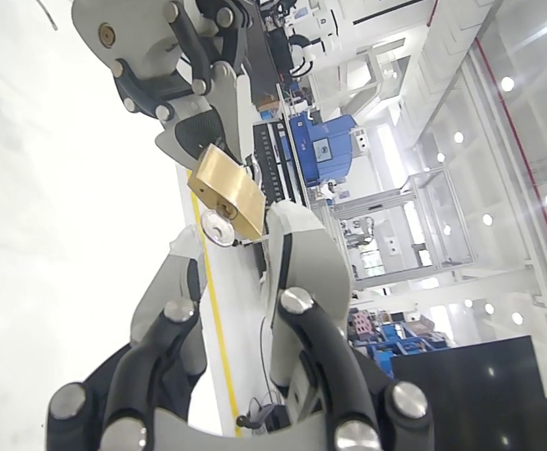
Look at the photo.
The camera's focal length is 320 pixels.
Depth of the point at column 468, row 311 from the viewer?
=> 228.9 in
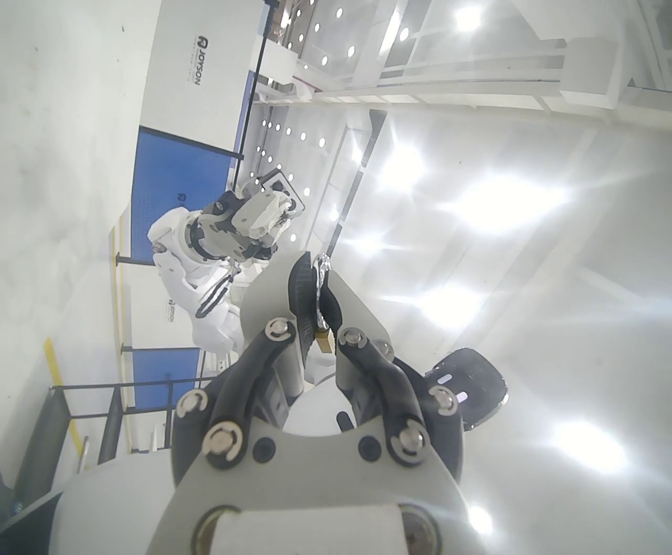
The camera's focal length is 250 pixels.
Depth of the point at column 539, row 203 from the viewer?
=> 120.7 in
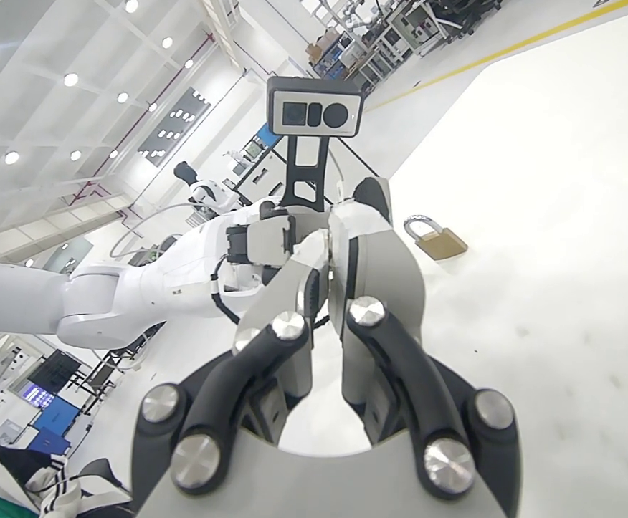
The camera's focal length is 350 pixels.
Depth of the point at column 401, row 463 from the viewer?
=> 2.6 in
